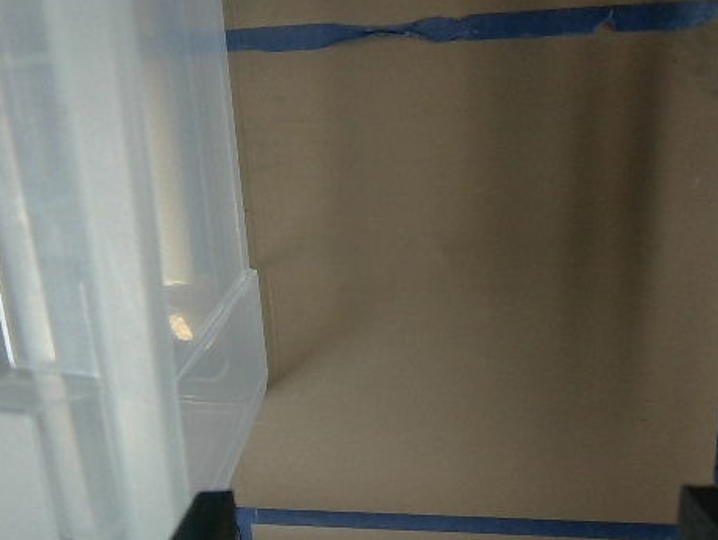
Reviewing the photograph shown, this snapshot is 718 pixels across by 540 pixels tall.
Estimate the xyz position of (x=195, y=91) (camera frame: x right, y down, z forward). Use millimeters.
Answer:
(-67, -73, 299)

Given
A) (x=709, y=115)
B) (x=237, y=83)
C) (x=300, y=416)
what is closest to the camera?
(x=709, y=115)

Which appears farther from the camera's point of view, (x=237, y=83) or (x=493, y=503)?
(x=493, y=503)

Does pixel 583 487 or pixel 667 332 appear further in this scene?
pixel 583 487

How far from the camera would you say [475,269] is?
316 millimetres

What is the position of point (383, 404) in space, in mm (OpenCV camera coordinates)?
(12, 64, 350)

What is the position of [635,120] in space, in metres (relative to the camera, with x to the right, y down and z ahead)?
(0.110, -0.059, 0.279)

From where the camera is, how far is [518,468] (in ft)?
1.15

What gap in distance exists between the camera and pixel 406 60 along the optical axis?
0.944 ft

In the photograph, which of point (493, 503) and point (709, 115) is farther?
point (493, 503)

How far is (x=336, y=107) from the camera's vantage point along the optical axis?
0.30 metres

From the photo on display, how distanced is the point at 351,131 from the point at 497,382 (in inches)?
5.23

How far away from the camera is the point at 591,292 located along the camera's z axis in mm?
309

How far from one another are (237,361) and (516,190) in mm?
152

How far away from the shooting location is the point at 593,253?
303 mm

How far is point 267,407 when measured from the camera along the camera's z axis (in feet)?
1.19

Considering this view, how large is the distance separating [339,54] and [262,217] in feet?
0.26

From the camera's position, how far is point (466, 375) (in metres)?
0.34

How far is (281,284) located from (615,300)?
0.489 ft

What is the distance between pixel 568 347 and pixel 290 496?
0.16 m

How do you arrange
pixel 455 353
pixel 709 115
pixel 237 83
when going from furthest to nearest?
pixel 455 353 → pixel 237 83 → pixel 709 115

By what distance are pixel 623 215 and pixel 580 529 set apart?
0.533 ft

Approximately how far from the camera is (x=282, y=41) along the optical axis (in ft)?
0.97
